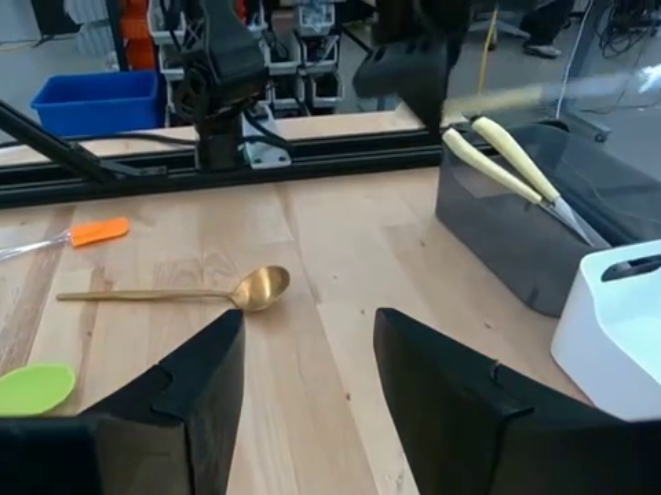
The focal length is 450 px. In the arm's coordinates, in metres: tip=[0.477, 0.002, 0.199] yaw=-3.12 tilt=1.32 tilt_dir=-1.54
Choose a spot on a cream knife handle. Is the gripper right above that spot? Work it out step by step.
Cream knife handle: pixel (493, 132)
Where the gripper would land: below the picture
Error right in the picture ≈ 0.205 m
Error up in the picture ≈ 0.344 m
Picture right, in the arm's axes = (cos(yaw), sin(yaw)) = (cos(-3.12), sin(-3.12)) = (-1.000, -0.022)
Picture up, in the arm's axes = (-sin(yaw), cos(yaw)) = (0.022, -1.000)
Move = error right · picture right + error up · picture up = 0.205 · (-1.000, -0.022) + 0.344 · (0.022, -1.000) = (-0.197, -0.349) m
Goal = tip + move = (0.477, 0.002) + (-0.197, -0.349) = (0.280, -0.347) m
Distance to move = √((-0.197)² + (-0.349)²) = 0.401 m
Lined up (within 0.02 m)? 0.401 ≥ 0.02, so no
